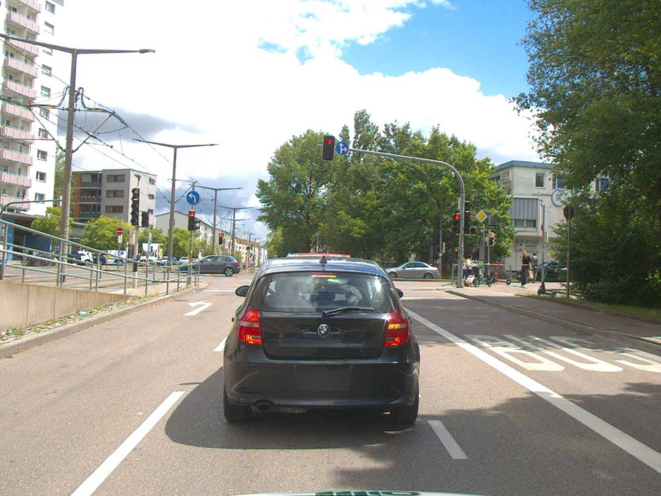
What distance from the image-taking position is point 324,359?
210 inches

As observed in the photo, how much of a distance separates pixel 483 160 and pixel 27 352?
172 ft

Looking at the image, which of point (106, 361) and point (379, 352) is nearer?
point (379, 352)

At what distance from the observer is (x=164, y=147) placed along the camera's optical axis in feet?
173

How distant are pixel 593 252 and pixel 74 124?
21.3m

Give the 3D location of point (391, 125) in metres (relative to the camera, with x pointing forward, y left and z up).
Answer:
(71.66, -6.61, 12.53)

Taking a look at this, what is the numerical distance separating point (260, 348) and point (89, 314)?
9.42 m

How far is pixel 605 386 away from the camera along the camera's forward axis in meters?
7.80

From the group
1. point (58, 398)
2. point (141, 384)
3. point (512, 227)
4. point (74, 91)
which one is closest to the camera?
point (58, 398)

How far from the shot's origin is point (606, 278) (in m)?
21.0

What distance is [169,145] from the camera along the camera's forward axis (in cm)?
5247

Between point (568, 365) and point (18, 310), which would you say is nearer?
point (568, 365)

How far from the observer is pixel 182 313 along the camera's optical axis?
16.0 metres

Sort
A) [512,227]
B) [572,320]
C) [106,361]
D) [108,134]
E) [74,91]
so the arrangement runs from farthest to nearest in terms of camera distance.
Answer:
[512,227], [108,134], [74,91], [572,320], [106,361]

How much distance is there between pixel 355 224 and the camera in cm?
6476

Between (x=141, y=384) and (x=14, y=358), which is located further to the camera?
(x=14, y=358)

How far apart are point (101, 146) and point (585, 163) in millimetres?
21313

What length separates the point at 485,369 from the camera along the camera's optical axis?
8.75 metres

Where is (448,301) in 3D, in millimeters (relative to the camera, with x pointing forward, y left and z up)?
(21403, -3772, -1641)

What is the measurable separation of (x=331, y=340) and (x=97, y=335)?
24.8 feet

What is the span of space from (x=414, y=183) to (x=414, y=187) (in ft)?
15.4

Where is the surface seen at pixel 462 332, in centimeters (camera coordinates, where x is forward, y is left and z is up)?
(1283, -254, -156)

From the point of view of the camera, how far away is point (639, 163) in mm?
17108
